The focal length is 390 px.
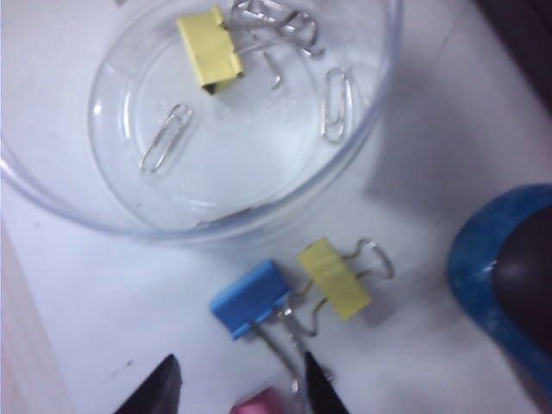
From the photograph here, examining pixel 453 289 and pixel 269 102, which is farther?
pixel 269 102

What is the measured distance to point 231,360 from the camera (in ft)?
0.450

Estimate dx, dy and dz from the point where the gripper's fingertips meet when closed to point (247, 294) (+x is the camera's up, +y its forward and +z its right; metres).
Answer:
(0.008, 0.034, -0.002)

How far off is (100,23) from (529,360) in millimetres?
182

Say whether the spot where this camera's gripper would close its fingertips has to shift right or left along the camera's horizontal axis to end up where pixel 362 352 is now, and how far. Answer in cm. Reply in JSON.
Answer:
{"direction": "right", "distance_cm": 3.7}

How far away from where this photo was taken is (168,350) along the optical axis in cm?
13.8

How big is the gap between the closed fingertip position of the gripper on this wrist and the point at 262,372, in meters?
0.046

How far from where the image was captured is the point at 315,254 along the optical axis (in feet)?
0.411

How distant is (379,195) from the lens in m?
0.142

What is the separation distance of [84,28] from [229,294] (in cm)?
11.4

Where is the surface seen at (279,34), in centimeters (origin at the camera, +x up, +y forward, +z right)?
(6.3, 14.5, -0.1)

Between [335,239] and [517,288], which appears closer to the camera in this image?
[517,288]

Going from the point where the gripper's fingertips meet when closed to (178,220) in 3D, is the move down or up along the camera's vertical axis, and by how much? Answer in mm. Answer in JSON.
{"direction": "up", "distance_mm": 32}

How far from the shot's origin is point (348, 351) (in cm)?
13.7

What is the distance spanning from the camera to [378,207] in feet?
0.465

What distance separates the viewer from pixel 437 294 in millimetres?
139

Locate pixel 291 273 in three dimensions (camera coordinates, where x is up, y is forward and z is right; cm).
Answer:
(-2.4, 13.9, 0.4)

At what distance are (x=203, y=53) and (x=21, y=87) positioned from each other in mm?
73

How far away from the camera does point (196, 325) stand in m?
0.139

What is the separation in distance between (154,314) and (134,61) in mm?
93

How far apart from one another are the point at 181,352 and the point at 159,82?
98mm

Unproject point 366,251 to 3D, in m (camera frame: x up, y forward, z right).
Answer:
(-0.016, 0.140, 0.031)

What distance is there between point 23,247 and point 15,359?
0.039 m

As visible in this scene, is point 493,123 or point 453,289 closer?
point 453,289

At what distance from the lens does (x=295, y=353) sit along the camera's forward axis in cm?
13.6
